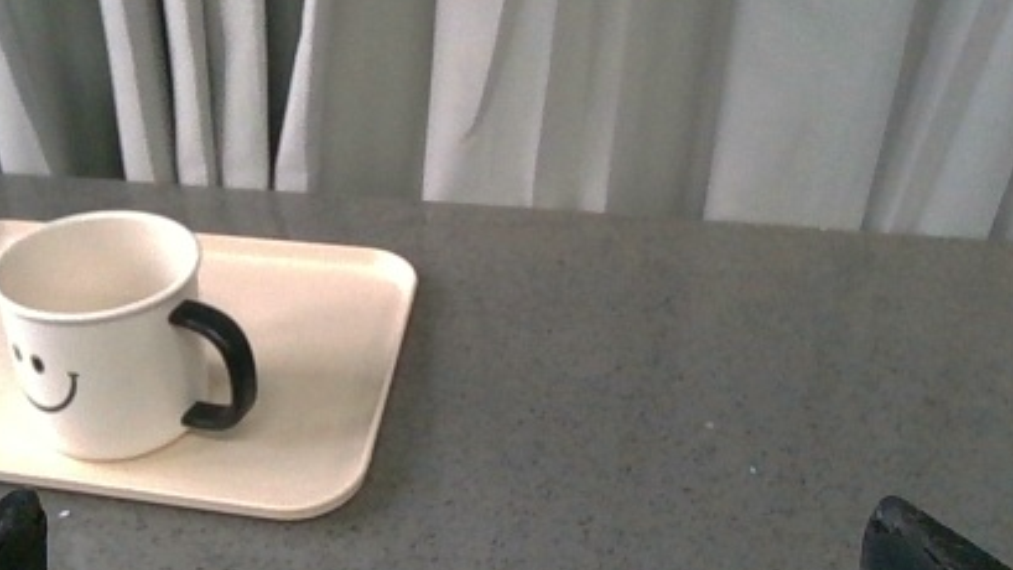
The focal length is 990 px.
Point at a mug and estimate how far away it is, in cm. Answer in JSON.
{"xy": [107, 325], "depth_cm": 41.9}
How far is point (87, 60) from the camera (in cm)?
71.1
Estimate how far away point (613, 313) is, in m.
0.572
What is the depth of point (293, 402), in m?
0.501
